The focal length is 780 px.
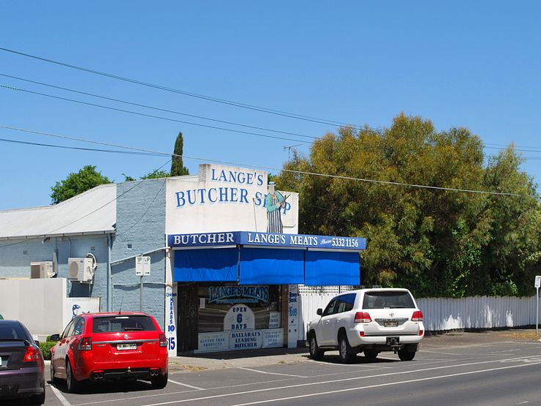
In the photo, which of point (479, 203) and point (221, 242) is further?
point (479, 203)

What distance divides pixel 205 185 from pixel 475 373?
1062cm

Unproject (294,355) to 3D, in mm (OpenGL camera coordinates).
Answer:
(738, -4747, -24157)

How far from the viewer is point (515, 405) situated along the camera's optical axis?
40.1ft

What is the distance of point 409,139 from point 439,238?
4.35m

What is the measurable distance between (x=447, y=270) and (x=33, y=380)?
2454 cm

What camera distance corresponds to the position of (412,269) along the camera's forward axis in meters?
31.3

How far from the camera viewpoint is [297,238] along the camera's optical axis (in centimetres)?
2341

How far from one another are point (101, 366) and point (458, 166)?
2011 cm

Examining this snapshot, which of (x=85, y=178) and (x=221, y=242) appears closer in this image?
(x=221, y=242)

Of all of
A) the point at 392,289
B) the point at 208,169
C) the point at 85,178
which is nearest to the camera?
the point at 392,289

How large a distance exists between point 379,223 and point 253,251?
9648mm

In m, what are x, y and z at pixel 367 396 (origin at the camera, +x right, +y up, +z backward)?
(1.71, -3.42, -13.74)

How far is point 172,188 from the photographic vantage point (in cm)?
2373

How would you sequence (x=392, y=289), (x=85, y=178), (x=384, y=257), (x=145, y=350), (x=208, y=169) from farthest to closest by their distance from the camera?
(x=85, y=178) > (x=384, y=257) > (x=208, y=169) > (x=392, y=289) > (x=145, y=350)

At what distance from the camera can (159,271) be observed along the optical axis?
924 inches

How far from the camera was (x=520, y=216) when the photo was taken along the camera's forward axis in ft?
118

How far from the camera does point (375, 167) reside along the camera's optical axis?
31191mm

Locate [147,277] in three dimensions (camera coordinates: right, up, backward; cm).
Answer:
(-376, -228, -2373)

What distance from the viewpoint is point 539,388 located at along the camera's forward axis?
1445 centimetres

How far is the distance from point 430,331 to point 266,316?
34.5ft

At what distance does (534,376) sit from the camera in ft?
54.5

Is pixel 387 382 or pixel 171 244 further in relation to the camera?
pixel 171 244
